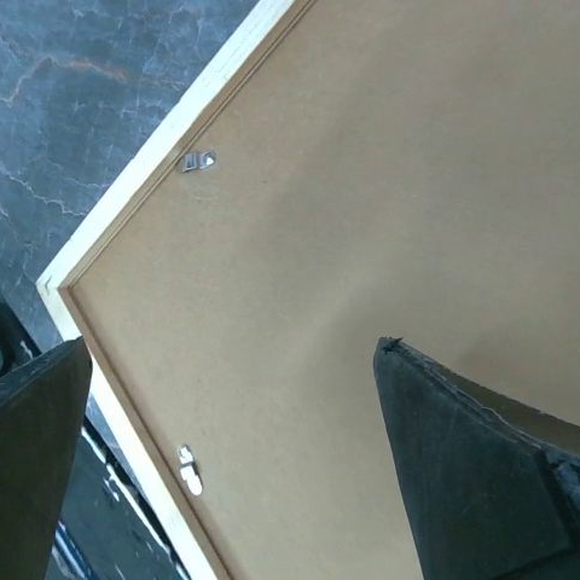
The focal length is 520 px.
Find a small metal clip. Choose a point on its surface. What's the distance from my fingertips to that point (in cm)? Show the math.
Where the fingertips would meet: pixel (230, 351), depth ≈ 15.0 cm
Small metal clip: pixel (187, 471), depth ≈ 25.4 cm
Forward = object depth - fingertip depth = 25.4 - 15.0 = 10.4 cm
Right of the fingertips ≈ -2.2 cm
Down from the fingertips ≈ 7.1 cm
Total distance = √(forward² + right² + down²) = √(10.4² + (-2.2)² + 7.1²) = 12.8 cm
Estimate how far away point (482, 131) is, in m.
0.186
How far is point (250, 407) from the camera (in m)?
0.239
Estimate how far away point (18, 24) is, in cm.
34.1
